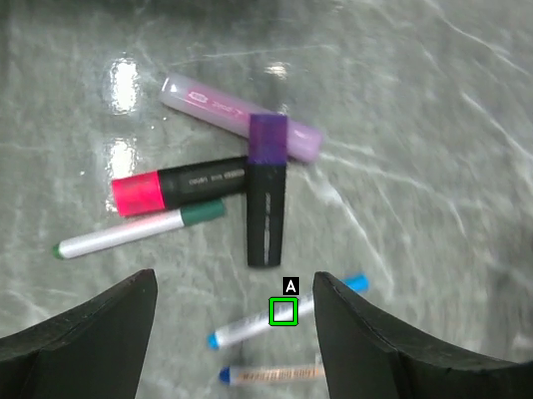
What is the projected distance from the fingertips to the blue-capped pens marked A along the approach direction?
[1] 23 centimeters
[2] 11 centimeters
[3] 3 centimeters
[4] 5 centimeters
4
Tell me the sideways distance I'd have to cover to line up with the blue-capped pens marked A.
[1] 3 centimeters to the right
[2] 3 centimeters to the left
1
